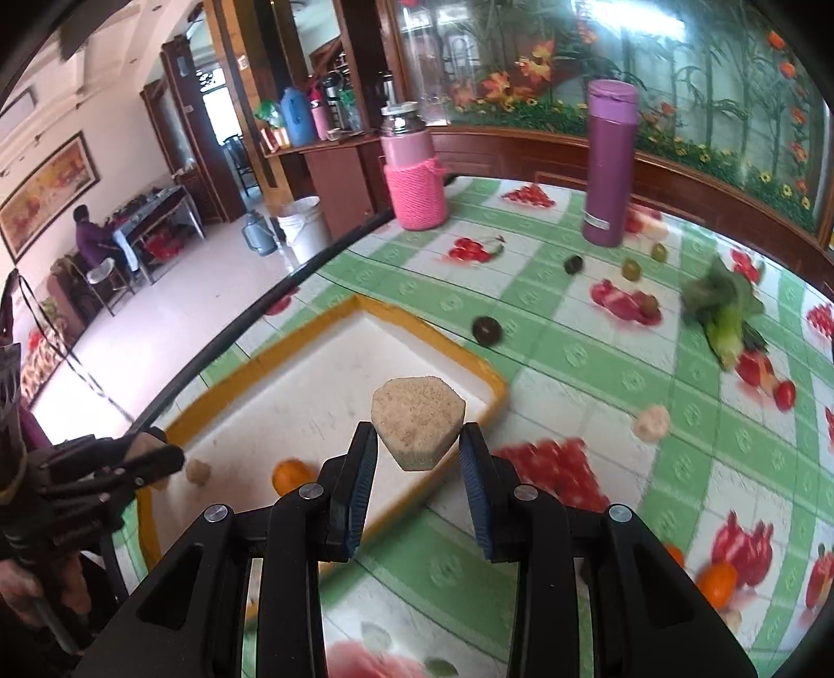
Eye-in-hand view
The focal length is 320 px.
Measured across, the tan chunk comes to 33 mm.
